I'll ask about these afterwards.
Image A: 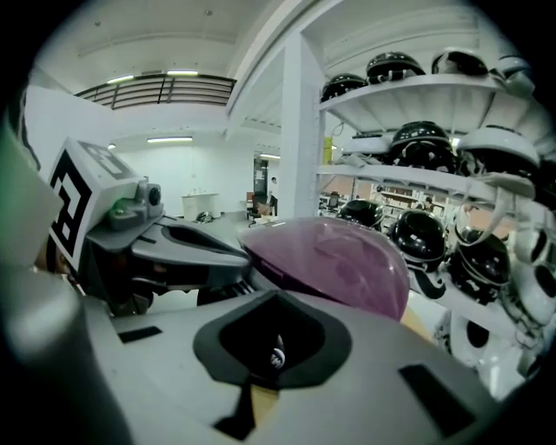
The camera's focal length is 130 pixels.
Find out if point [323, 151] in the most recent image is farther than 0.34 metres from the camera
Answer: Yes
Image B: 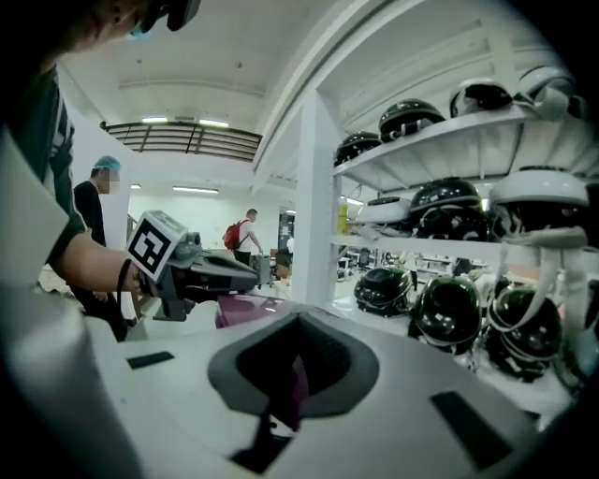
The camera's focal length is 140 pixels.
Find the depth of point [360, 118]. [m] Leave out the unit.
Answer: 1.27
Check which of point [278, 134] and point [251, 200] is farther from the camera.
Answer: point [251, 200]
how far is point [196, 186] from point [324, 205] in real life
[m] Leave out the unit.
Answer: 3.99
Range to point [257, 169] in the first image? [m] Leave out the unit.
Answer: 4.37
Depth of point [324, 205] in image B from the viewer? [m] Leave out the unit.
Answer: 0.86
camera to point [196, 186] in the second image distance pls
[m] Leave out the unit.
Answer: 3.22
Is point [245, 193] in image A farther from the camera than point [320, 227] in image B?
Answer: Yes
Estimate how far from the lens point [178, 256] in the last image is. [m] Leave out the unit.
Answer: 0.15
